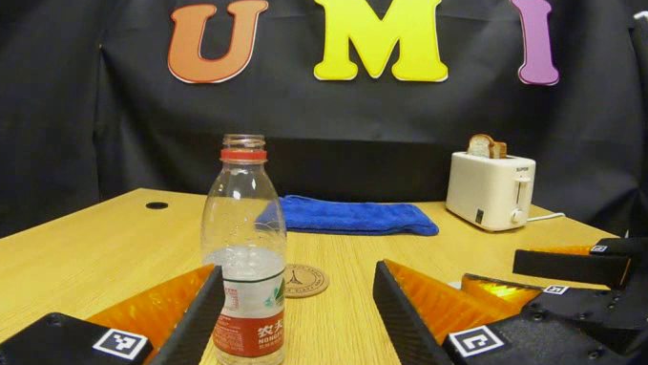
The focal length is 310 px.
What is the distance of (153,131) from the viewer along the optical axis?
2.285 ft

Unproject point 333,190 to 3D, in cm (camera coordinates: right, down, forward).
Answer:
(2.2, 2.2, 69.6)

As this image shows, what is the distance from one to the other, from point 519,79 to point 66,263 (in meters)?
1.004

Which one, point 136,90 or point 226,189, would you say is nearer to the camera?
point 226,189

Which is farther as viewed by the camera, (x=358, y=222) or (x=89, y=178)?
(x=89, y=178)

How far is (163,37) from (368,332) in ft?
2.876

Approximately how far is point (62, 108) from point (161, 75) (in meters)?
0.319

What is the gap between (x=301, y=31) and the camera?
63.7cm

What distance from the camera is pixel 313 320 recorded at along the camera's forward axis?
0.953 ft

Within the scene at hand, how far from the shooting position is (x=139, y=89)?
26.66 inches

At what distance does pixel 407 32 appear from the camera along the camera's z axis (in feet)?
2.000

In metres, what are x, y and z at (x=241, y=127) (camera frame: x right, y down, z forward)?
(-0.190, -0.142, 0.676)

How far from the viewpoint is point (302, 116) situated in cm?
66.2

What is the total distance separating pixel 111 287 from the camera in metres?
0.291

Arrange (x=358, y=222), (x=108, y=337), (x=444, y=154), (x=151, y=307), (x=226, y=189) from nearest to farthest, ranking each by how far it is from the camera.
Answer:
(x=108, y=337) < (x=151, y=307) < (x=226, y=189) < (x=358, y=222) < (x=444, y=154)

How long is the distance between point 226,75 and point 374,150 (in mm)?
410

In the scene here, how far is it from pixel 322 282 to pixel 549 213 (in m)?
0.562

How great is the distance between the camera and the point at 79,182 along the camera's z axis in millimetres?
667

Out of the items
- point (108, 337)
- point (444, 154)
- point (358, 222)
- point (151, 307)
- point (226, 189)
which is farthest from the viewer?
point (444, 154)

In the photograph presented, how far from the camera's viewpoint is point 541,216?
556mm

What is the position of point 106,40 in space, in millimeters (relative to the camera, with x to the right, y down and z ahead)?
(-654, -460, 646)

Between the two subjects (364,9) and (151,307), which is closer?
(151,307)

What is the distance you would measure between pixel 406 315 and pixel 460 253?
392 mm
